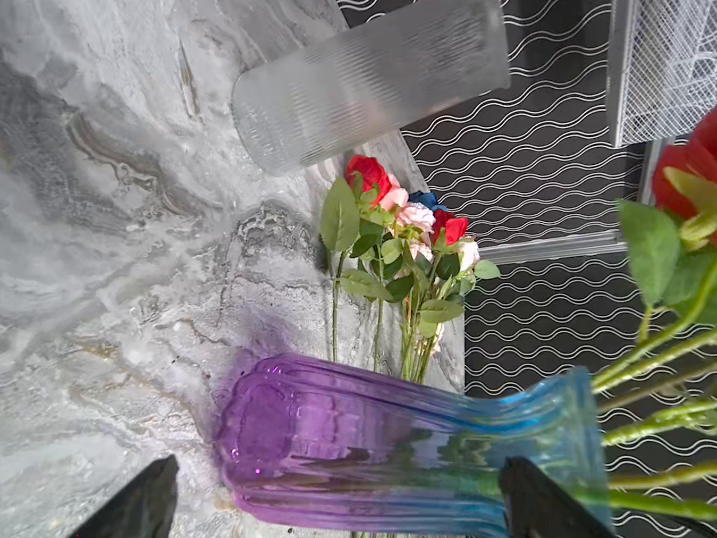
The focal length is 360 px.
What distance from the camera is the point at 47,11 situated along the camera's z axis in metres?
0.176

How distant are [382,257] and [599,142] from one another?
51.1 cm

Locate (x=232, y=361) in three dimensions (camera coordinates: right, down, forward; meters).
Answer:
(-0.095, 0.064, 0.262)

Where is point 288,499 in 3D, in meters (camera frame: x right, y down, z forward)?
(-0.043, 0.129, 0.215)

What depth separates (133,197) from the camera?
208 mm

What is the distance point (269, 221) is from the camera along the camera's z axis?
0.312 meters

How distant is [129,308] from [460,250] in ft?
1.539

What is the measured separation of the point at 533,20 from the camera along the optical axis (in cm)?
51.5

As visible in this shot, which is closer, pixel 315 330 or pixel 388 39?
pixel 388 39

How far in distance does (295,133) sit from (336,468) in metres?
0.221

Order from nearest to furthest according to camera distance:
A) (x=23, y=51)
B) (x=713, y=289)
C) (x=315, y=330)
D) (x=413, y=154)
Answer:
(x=23, y=51), (x=713, y=289), (x=315, y=330), (x=413, y=154)

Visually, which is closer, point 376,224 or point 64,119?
point 64,119

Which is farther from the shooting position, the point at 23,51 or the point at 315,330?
the point at 315,330

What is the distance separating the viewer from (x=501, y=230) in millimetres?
934

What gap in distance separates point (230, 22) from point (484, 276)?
22.89 inches

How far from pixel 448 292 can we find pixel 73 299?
0.485 m

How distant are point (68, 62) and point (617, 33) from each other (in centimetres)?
52.5

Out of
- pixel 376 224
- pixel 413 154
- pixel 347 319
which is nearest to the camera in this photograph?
pixel 347 319

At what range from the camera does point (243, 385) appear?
0.255m

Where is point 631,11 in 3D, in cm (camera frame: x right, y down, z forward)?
(27.2, -24.0, 36.6)

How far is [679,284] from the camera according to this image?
0.194 metres

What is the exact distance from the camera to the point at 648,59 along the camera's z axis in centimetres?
40.5

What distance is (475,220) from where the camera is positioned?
0.906 metres
